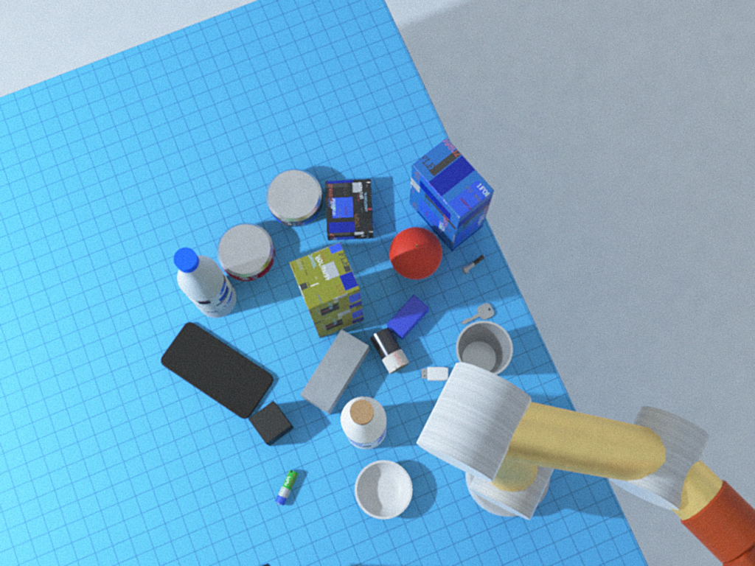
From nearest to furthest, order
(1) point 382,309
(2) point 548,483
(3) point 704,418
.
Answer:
(2) point 548,483 → (1) point 382,309 → (3) point 704,418

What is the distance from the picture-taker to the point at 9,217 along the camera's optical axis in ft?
4.881

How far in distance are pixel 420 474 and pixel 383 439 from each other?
7.4cm

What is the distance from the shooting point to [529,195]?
2265mm

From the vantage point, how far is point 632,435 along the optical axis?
43.96 inches

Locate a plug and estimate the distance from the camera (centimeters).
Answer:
[435,374], 141.2 centimeters

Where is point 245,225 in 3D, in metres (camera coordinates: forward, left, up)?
(1.443, 0.199, 0.087)

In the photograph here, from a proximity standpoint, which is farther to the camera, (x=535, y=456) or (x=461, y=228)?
(x=461, y=228)

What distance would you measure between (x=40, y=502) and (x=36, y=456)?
66mm

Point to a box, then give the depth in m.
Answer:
(449, 194), 1.310 m

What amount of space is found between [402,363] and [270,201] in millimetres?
317

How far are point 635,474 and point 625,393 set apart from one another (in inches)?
41.64

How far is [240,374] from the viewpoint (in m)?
1.416

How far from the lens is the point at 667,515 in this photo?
6.845 ft

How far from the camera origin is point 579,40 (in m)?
2.359

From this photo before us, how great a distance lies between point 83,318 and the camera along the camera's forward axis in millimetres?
1448

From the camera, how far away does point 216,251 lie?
1.470 metres

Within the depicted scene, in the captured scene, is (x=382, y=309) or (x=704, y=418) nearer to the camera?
(x=382, y=309)

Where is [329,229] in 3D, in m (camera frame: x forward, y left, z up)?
(1.449, 0.073, 0.081)
